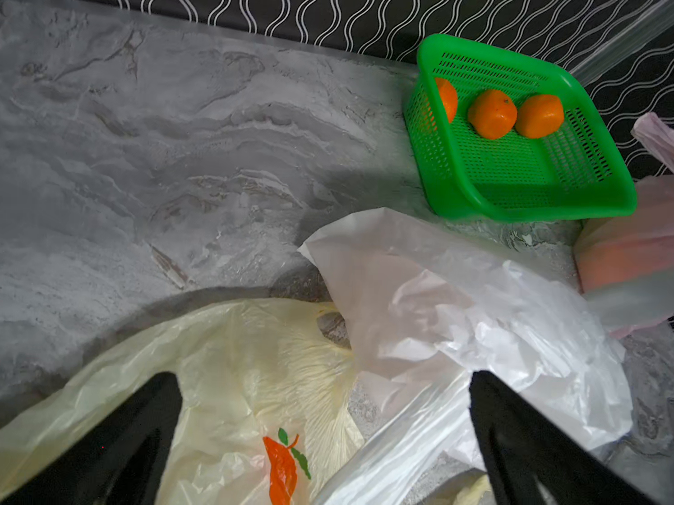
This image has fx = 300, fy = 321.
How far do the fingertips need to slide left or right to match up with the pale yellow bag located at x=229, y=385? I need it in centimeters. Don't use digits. eight centimetres left
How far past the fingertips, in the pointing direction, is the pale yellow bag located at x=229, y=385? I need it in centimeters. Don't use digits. eleven centimetres
